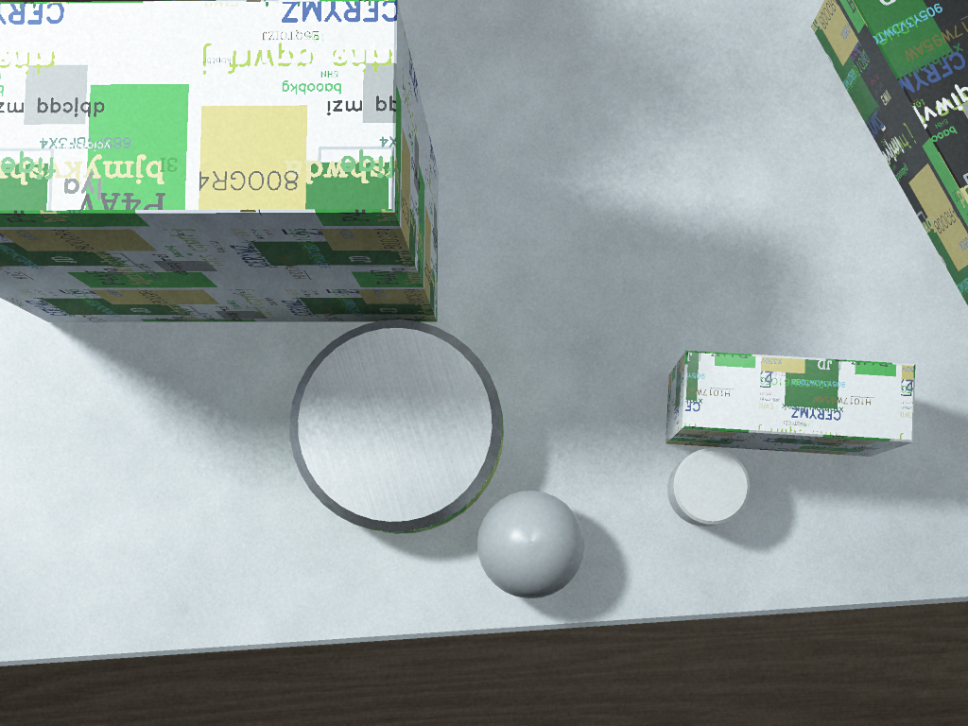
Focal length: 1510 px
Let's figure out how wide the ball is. 1.6 in
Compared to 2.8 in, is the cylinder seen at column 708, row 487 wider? no
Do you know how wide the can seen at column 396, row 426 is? 3.3 in
